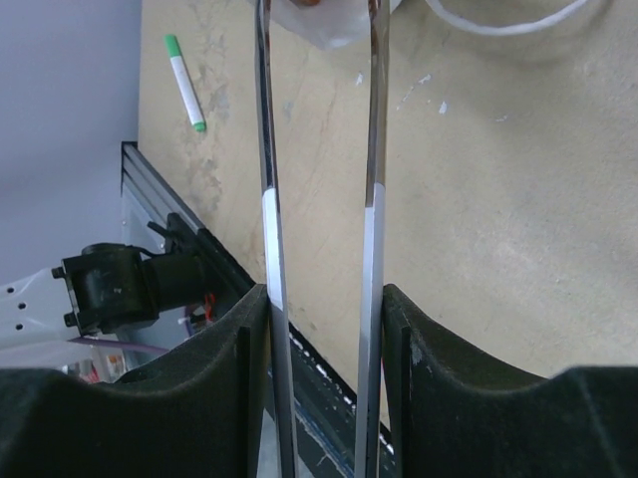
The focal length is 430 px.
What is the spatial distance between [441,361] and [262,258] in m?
0.355

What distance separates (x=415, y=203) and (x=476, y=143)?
5.5 cm

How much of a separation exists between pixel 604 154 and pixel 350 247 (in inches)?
7.03

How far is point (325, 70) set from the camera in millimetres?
316

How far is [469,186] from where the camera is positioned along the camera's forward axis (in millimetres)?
242

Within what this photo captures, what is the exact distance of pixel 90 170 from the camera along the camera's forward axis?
670mm

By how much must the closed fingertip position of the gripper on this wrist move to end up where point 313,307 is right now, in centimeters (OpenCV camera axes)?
(-0.7, 4.2, 22.5)

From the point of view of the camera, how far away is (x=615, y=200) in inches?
7.35

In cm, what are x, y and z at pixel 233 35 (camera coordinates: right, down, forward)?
(-7.9, -18.9, 40.1)

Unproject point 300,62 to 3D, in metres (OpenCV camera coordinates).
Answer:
(-0.014, -0.137, 0.336)

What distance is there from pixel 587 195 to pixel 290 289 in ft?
0.853

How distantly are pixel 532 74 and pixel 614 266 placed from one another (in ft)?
0.324

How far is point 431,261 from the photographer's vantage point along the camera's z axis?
0.270 m

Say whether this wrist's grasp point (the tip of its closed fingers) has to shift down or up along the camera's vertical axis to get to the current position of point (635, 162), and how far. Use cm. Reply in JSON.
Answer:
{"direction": "up", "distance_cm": 5.1}

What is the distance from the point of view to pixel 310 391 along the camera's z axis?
393 mm

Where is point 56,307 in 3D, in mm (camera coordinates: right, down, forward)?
(-240, 63, 396)

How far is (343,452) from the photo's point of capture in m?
0.362

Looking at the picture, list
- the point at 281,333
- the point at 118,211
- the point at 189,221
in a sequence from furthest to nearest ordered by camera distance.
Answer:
the point at 118,211 → the point at 189,221 → the point at 281,333

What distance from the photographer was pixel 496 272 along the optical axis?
9.31 inches

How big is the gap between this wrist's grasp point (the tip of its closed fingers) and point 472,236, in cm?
13.0

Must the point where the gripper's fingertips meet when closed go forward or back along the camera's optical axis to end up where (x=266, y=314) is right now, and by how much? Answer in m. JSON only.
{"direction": "back", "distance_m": 0.027}

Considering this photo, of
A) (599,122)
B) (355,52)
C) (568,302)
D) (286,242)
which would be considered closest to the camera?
(599,122)

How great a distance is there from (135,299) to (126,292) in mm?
11

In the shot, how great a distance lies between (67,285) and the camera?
15.99 inches

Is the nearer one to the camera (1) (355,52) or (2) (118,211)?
(1) (355,52)

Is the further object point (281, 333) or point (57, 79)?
point (57, 79)

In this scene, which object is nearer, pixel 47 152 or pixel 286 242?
pixel 286 242
